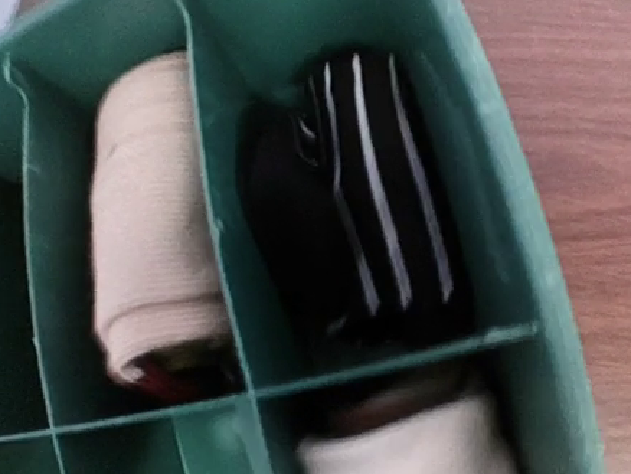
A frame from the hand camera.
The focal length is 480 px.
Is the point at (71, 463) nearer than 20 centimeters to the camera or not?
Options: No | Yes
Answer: Yes
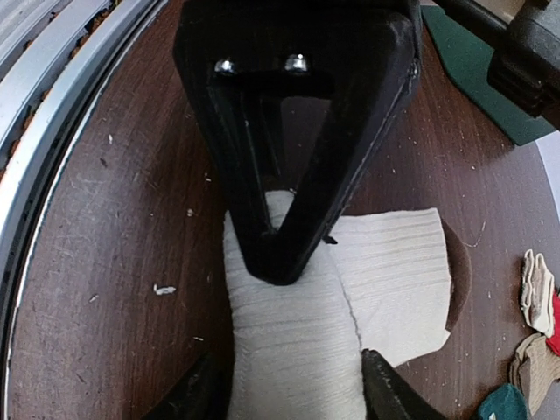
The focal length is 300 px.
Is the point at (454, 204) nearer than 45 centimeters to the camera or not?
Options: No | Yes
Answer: Yes
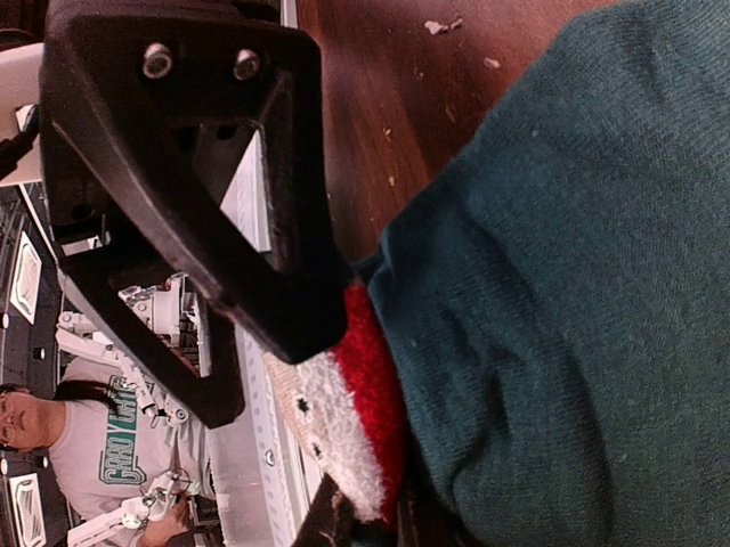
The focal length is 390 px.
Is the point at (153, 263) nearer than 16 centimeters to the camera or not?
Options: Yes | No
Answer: Yes
